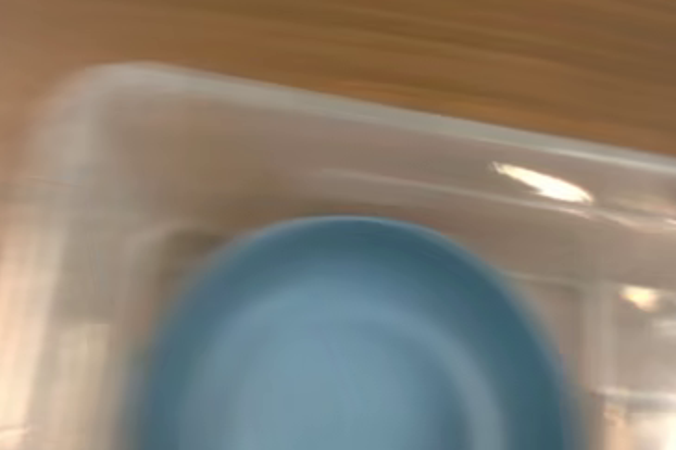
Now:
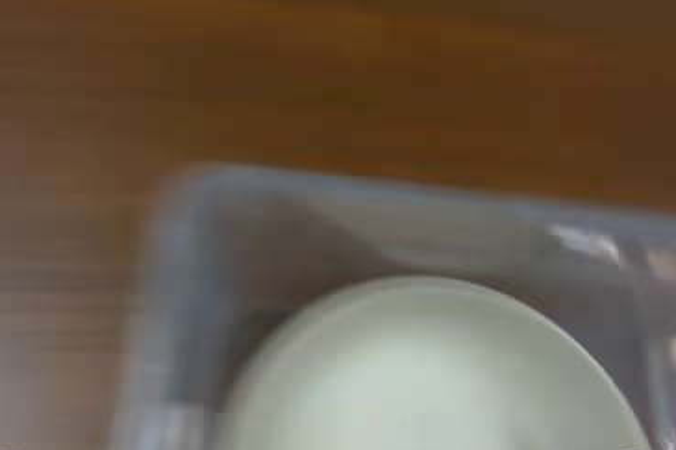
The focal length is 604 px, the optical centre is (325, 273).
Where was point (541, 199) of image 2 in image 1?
[495, 131]
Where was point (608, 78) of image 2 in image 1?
[578, 4]
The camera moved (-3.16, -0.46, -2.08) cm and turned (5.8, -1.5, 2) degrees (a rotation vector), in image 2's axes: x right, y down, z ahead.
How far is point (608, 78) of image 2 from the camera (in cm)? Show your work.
Match in image 1: (578, 4)
Lens distortion: small
Corrected for the turn = (578, 4) rotated by (-5.8, 1.5, -2) degrees = (578, 63)
Parallax in x = 578 - 608 = -30 px
Pixels from centre = 578 - 325 = 253 px
Depth = (focal length · move right - pixels from centre · move ahead) / parallax = (604 · (-3.16) - 253 · (-2.08)) / (-30) = (-1908.64 - (-526.24)) / (-30) = -1382.4 / (-30) = 46.1 cm
